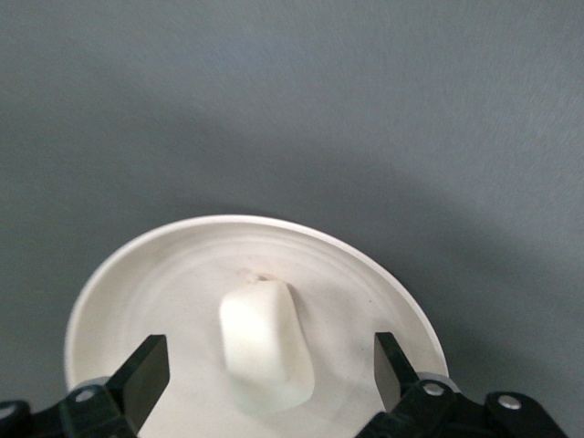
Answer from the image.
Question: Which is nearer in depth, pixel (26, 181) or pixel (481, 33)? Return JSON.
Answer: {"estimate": "pixel (481, 33)"}

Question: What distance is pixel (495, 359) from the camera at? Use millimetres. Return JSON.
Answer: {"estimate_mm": 186}

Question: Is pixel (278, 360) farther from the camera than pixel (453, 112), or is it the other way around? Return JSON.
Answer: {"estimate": "pixel (278, 360)"}

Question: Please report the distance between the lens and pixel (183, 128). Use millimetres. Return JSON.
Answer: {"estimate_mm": 174}

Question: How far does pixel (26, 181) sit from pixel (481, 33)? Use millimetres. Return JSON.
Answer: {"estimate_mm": 238}

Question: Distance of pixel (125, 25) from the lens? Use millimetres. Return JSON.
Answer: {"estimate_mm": 164}

